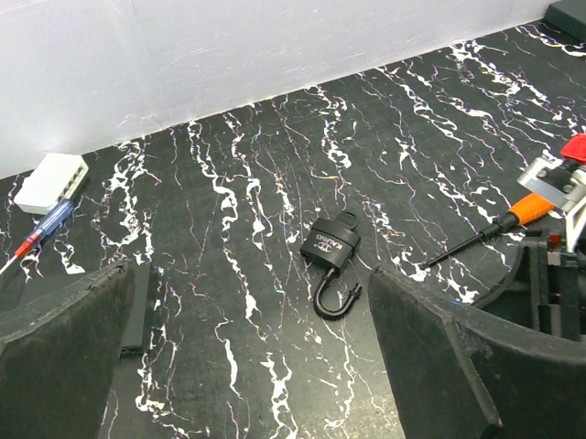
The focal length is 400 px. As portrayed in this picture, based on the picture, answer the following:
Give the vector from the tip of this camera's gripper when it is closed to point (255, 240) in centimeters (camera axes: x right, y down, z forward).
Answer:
(-3.2, 0.8, 34.8)

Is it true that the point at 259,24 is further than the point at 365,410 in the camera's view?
Yes

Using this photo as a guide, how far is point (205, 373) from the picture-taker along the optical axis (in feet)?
1.312

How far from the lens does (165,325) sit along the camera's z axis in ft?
1.426

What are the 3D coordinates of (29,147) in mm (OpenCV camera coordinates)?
(-419, -115, 591)

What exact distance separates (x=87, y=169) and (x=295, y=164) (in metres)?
0.328

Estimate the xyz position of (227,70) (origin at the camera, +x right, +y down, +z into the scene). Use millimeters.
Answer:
(-104, -234, 616)

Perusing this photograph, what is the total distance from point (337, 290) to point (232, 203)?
188 mm

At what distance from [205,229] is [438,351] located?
442mm

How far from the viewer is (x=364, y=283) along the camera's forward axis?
0.452 meters

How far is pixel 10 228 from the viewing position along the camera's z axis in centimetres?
53.9

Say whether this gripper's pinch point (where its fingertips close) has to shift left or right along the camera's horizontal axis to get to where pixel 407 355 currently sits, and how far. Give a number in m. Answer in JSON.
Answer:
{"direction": "right", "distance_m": 0.049}

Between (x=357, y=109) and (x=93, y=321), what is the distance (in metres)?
0.588

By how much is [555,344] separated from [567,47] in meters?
0.786

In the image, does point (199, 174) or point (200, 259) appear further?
point (199, 174)

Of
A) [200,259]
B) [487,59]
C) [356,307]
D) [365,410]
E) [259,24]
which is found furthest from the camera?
[487,59]

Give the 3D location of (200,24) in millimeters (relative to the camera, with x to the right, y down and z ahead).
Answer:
(-130, -276, 550)

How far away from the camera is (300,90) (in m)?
0.679

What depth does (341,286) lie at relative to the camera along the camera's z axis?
45.0cm

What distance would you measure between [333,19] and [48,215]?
1.693 ft

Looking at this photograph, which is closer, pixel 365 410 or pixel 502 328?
pixel 502 328

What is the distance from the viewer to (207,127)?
0.641 m

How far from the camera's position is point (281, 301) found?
0.444 m

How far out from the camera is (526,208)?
0.471 m

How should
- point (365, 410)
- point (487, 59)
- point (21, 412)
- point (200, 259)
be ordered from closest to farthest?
point (21, 412) → point (365, 410) → point (200, 259) → point (487, 59)

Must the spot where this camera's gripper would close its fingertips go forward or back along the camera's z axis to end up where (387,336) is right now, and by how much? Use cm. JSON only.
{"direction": "back", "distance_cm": 1.8}

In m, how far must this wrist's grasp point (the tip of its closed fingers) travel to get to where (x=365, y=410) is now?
0.286
